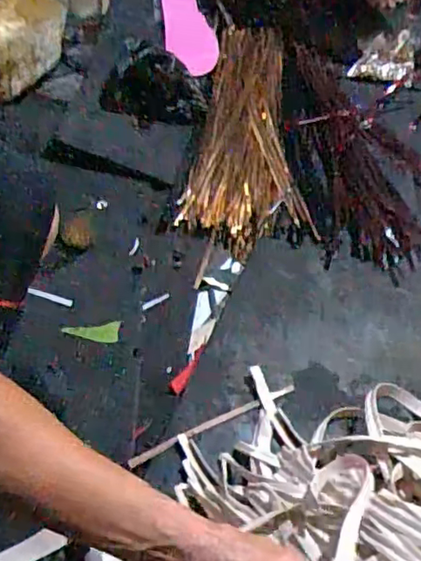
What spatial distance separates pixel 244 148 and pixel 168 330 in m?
0.409

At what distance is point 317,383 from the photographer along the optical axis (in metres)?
0.755

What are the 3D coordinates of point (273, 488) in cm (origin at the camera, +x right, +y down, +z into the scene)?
(6.7, 22.1, 62.5)

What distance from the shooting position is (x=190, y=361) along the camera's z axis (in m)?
0.793

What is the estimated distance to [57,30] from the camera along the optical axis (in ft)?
3.335

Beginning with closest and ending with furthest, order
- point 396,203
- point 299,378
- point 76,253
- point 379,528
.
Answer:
point 379,528
point 299,378
point 76,253
point 396,203

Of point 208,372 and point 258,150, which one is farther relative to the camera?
point 258,150

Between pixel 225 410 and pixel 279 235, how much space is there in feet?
0.984

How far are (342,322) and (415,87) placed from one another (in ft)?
1.814

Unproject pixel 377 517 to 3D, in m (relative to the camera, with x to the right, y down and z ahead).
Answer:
(0.158, 0.225, 0.554)

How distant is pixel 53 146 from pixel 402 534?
80.5 centimetres

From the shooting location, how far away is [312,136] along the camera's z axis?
1.038 meters

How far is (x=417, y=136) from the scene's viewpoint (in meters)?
1.054

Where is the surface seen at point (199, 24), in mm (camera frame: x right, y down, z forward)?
(-24, -541, 1258)

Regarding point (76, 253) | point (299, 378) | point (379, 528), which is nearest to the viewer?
point (379, 528)

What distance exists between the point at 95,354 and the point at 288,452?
0.280 m

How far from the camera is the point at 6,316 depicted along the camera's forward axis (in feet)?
2.518

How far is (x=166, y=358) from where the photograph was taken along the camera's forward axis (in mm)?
790

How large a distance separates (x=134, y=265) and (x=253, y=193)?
222mm

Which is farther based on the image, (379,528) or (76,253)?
(76,253)

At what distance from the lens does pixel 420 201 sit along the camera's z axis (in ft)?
3.197

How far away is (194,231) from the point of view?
0.917m

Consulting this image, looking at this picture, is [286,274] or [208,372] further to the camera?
[286,274]
